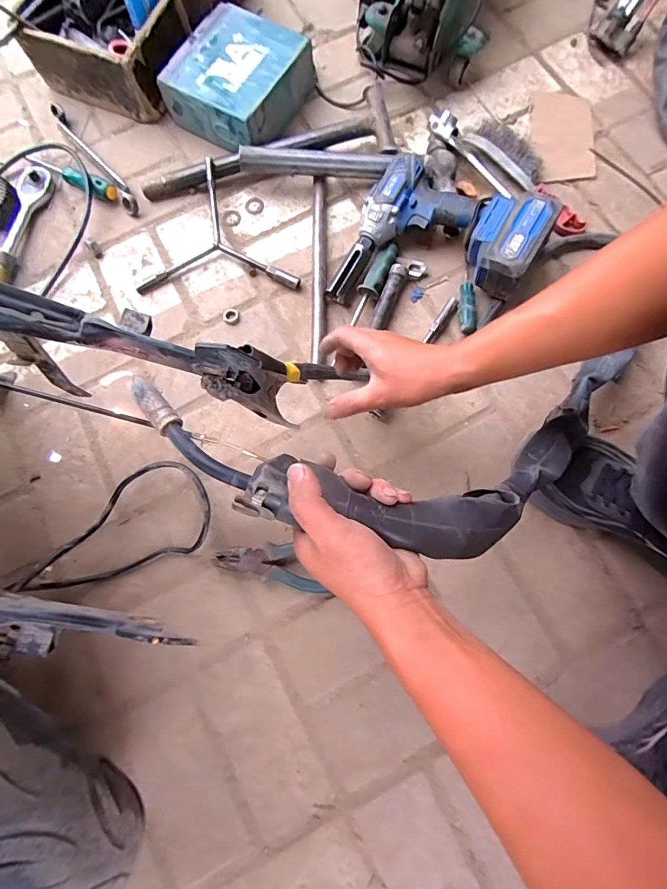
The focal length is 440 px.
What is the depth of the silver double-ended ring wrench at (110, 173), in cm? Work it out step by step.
Edges: (52, 103), (138, 213)
Real size across the line of sight ≈ 21.9 cm
Apparent size = √((138 − 52)² + (213 − 103)²) = 140 px
Distance = focal length × real size / apparent size = 440 × 21.9 / 140 = 68.8 cm
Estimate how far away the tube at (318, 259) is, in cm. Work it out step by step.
Edges: (320, 178), (319, 361)
Real size across the line of sight ≈ 26.2 cm
Apparent size = √((320 − 319)² + (361 − 178)²) = 183 px
Distance = focal length × real size / apparent size = 440 × 26.2 / 183 = 63.0 cm
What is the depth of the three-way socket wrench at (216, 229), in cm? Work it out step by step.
Edges: (137, 288), (301, 287)
Real size across the line of sight ≈ 23.7 cm
Apparent size = √((301 − 137)² + (288 − 287)²) = 164 px
Distance = focal length × real size / apparent size = 440 × 23.7 / 164 = 63.6 cm
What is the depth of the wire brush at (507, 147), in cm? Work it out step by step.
Edges: (465, 133), (540, 177)
Real size across the line of sight ≈ 13.1 cm
Apparent size = √((540 − 465)² + (177 − 133)²) = 87 px
Distance = focal length × real size / apparent size = 440 × 13.1 / 87 = 66.3 cm
